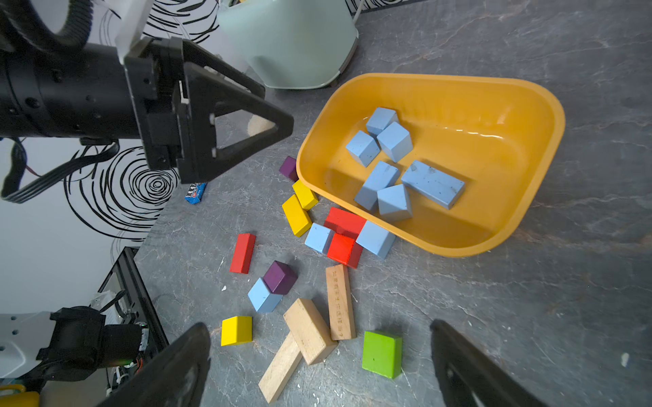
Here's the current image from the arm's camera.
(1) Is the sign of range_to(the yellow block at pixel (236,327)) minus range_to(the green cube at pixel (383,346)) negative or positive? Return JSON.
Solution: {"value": "positive"}
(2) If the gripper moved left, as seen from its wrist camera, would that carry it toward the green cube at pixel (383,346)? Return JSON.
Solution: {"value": "no"}
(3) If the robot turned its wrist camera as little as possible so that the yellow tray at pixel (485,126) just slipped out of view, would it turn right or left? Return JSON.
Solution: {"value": "left"}
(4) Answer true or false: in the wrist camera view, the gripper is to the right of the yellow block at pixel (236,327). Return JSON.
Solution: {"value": "true"}
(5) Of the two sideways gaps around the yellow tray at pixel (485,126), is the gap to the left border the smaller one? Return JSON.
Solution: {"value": "no"}
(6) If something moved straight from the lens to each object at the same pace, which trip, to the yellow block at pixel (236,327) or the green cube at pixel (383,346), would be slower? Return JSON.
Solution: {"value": "the yellow block"}
